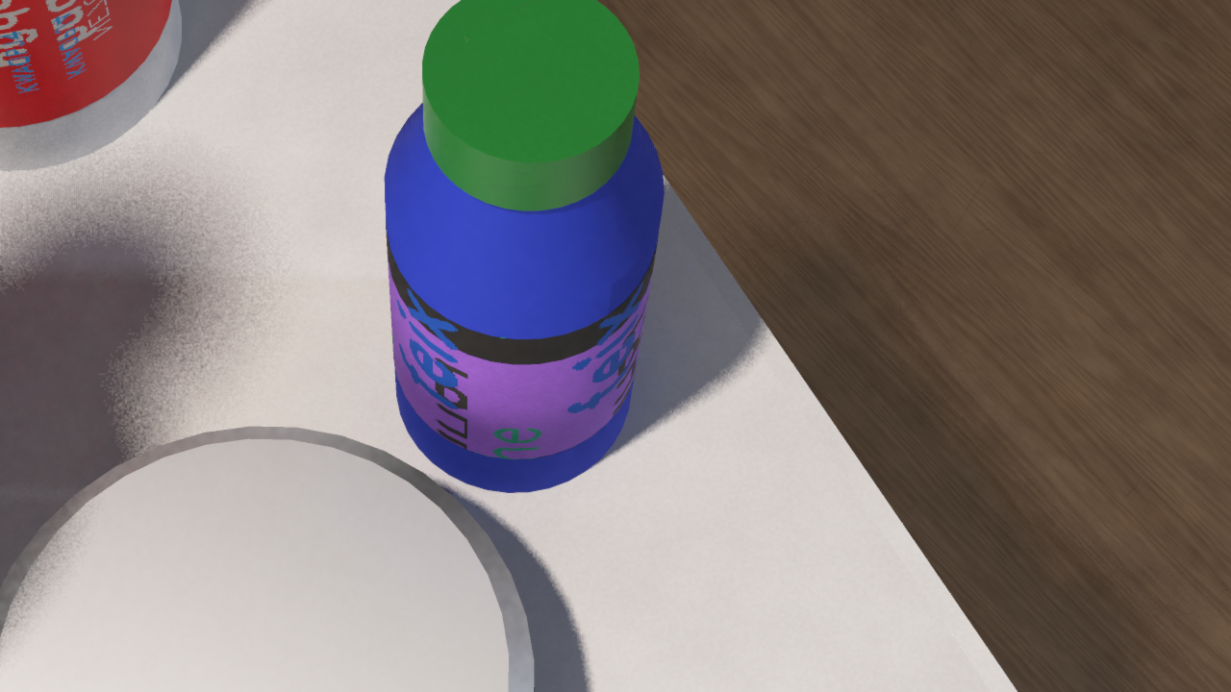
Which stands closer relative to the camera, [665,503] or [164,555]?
[164,555]

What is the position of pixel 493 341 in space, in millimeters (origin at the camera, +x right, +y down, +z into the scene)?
(-18, -1, 330)

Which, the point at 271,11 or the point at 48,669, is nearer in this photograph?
the point at 48,669

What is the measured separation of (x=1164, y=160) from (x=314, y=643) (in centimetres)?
175.5

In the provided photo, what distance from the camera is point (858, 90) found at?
199.9 cm

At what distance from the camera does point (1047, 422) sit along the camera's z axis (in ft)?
6.11

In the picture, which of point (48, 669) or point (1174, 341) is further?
point (1174, 341)

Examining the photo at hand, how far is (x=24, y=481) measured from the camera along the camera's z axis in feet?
1.24

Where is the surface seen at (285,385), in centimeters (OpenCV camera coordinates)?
(-5.9, 0.7, 38.9)

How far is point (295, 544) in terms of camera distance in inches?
13.33

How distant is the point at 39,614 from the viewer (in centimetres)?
33.1

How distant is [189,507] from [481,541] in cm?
4.6

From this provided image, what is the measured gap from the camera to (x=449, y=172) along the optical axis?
306mm

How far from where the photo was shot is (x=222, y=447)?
0.34 m

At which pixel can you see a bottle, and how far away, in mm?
(521, 241), 311 mm

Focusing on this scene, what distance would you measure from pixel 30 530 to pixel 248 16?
111 mm

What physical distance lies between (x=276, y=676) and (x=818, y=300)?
158.9 centimetres

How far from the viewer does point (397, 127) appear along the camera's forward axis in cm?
41.4
